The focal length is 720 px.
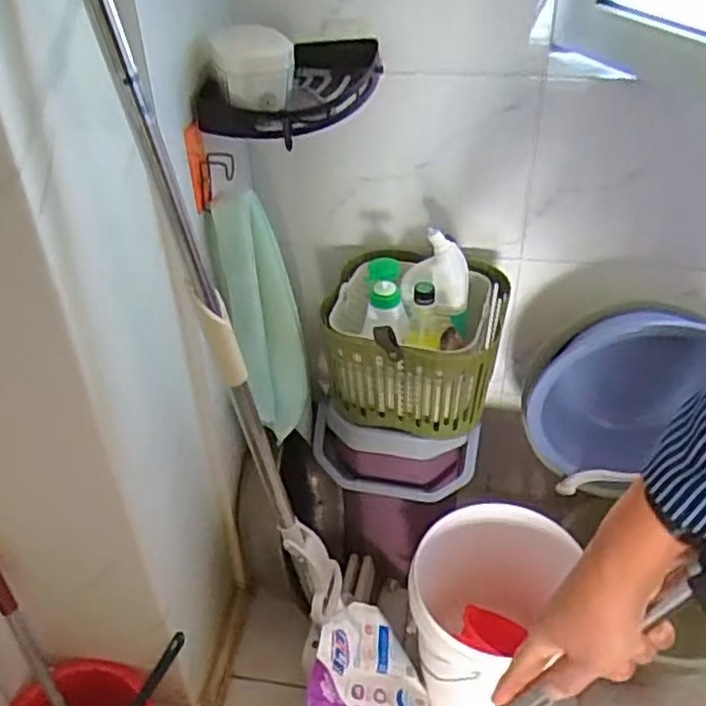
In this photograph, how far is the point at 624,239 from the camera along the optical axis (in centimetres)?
114.1

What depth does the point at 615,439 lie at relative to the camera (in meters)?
1.302

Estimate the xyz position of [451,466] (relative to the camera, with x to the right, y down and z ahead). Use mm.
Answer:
(160, 183, 1165)

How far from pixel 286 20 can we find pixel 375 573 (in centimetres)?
97.5

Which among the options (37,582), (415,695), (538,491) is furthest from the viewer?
(538,491)

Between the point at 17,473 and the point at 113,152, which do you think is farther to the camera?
the point at 17,473

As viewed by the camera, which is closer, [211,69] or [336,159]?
[211,69]

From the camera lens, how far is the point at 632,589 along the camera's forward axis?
42.6 cm

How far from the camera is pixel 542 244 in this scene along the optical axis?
119.8cm

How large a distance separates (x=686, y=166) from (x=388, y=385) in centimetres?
53.5

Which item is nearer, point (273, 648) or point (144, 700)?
point (144, 700)

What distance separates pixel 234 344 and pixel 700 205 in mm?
717

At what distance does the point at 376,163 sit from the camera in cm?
112.0

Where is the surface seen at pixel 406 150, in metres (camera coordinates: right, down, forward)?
(0.083, -0.314, 1.114)

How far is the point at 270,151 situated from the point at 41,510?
0.574 metres

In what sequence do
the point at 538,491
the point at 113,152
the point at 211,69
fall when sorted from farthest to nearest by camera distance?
the point at 538,491 → the point at 211,69 → the point at 113,152

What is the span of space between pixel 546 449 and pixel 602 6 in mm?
697

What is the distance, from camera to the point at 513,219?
4.144 ft

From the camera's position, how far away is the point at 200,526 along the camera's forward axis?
3.473 ft

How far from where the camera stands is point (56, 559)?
0.999m

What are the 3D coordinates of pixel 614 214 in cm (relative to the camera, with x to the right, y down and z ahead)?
(41.3, -22.0, 113.5)

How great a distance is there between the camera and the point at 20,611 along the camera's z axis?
101.0cm

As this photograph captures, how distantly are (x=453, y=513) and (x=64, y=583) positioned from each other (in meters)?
0.590
